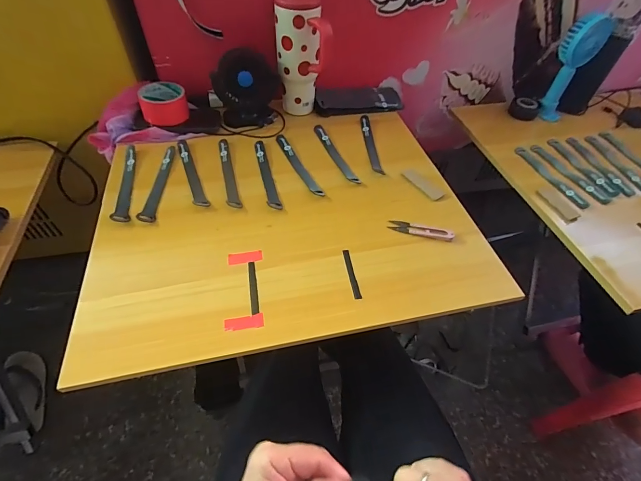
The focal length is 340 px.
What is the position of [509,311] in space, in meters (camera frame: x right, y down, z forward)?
(0.570, 0.213, 1.027)

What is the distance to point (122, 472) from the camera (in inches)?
30.80

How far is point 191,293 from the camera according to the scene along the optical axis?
457 millimetres

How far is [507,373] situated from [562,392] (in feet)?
0.481

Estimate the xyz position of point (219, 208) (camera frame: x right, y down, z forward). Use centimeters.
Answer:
(-16.7, -5.2, 55.8)

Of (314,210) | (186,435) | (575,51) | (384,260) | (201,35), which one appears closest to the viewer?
(384,260)

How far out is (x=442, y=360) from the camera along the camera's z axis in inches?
38.38

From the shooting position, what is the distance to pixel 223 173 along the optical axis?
0.622 m

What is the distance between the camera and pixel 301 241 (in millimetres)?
529

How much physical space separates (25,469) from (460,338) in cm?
113.5

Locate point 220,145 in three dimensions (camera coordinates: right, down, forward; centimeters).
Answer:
(-19.7, -18.7, 67.1)

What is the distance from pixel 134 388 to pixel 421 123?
3.436 ft

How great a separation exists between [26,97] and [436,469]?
42.16 inches

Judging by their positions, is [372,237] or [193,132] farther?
[193,132]

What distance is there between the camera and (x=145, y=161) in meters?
0.633

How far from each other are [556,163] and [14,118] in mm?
1243

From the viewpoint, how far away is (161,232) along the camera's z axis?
20.53 inches

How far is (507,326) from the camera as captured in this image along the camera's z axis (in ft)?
3.421

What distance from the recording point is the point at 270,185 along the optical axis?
60.1 cm

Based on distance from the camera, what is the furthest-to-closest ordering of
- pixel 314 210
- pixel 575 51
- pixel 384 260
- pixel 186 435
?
pixel 186 435 > pixel 575 51 > pixel 314 210 > pixel 384 260

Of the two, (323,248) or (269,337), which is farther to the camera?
(323,248)

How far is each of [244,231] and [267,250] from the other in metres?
0.053

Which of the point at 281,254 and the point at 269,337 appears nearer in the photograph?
the point at 269,337
